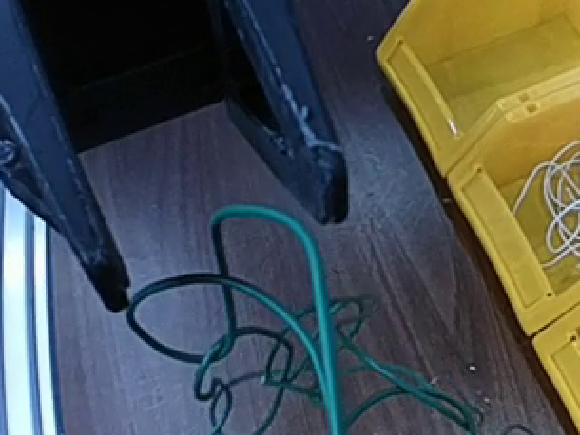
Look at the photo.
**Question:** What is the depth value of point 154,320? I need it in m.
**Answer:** I'd estimate 0.437 m.

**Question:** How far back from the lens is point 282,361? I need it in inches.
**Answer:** It's about 16.1 in away.

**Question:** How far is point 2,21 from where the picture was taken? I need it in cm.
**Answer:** 10.7 cm.

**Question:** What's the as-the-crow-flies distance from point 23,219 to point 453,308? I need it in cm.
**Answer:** Best guess: 33.6 cm.

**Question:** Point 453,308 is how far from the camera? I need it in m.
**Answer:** About 0.404 m.

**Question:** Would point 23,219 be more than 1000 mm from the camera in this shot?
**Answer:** no

